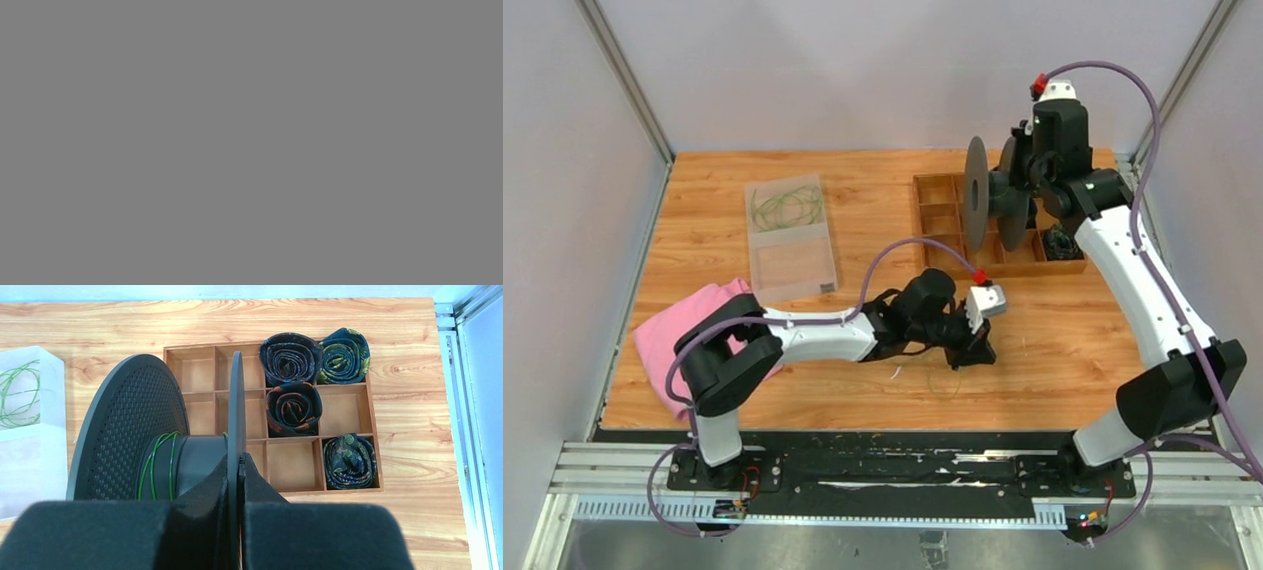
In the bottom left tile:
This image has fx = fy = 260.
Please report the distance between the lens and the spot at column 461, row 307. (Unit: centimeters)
I'd estimate 49.9 centimeters.
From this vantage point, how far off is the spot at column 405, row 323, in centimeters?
The camera is 48.4 centimeters from the spot at column 405, row 323.
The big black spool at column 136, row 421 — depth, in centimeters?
Depth: 15.1 centimeters.
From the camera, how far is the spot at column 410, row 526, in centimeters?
The depth is 41.2 centimeters.
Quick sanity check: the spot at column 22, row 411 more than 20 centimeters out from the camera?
Yes
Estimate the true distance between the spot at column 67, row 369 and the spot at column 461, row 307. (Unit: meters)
Around 0.788 meters.
